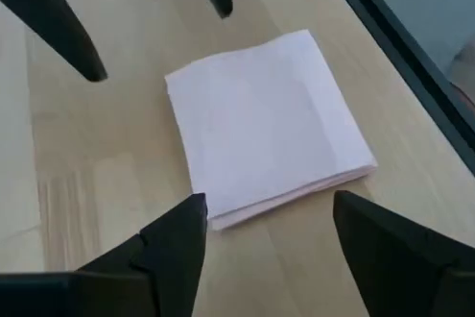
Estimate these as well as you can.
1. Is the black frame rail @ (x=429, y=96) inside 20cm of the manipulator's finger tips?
yes
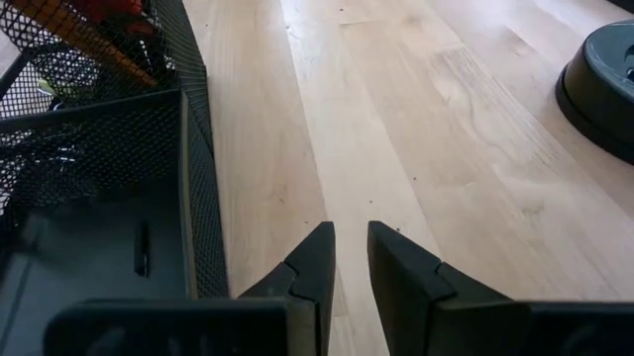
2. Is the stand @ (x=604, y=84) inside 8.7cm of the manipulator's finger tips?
no
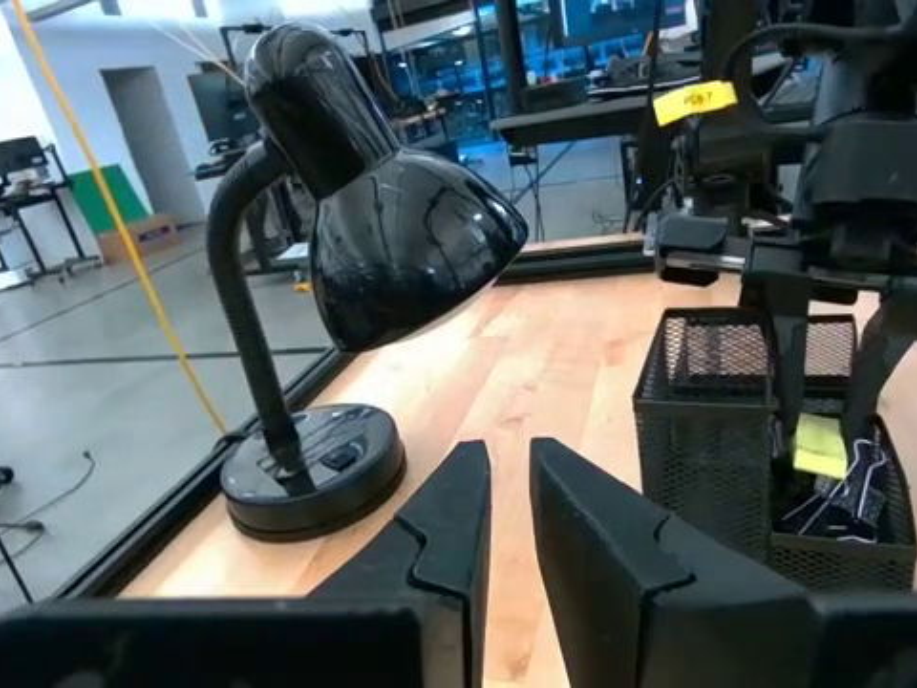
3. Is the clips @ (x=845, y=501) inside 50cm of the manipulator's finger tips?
yes
